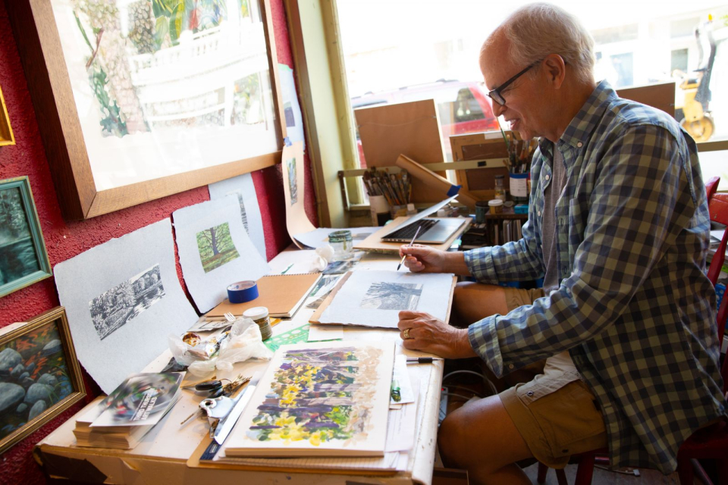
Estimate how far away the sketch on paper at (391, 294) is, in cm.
121.9
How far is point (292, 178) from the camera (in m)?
1.91
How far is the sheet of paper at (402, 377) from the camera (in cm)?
85.6
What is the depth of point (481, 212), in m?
1.98
